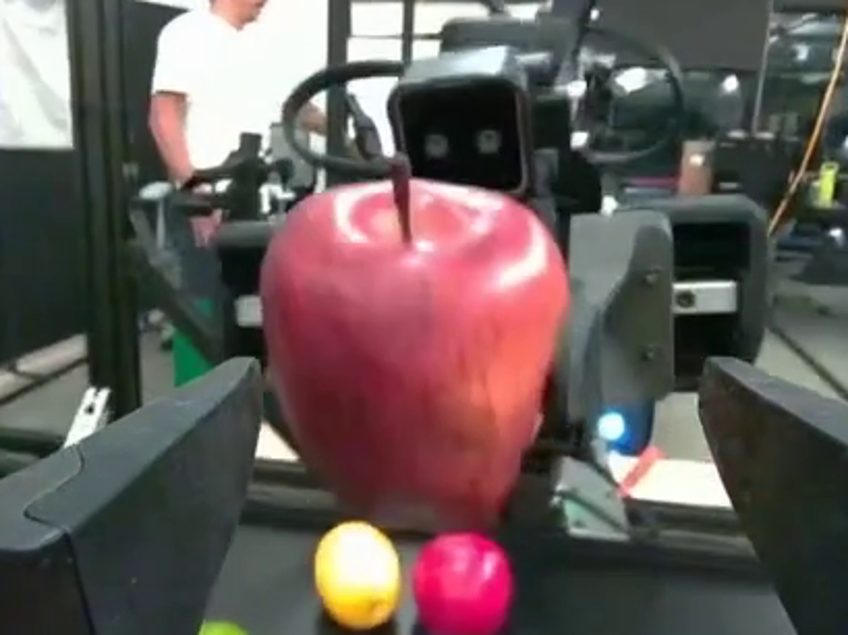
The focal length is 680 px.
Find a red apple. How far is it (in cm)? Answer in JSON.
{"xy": [417, 287], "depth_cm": 12.0}
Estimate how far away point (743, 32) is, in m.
4.197
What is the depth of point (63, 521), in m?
0.059
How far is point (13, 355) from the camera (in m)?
2.974
